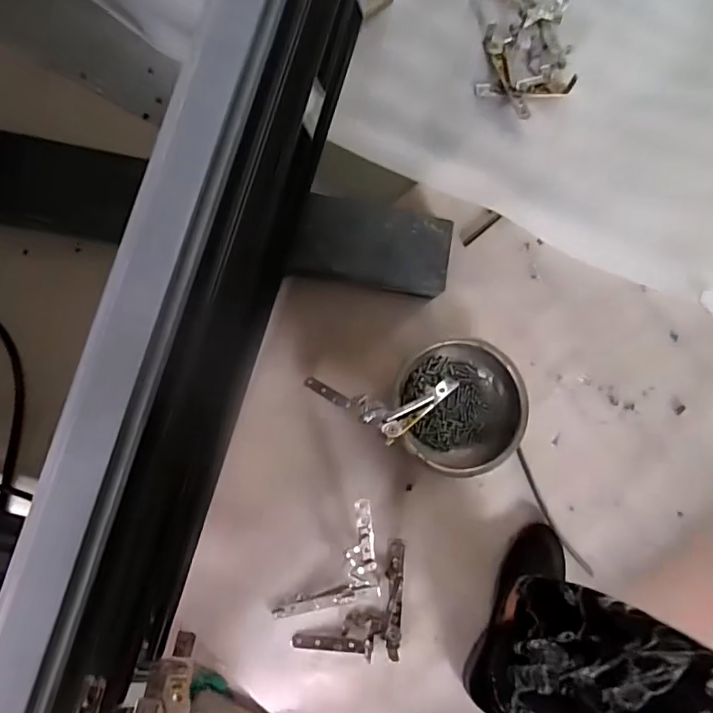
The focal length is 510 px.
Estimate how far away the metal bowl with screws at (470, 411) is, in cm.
70.5
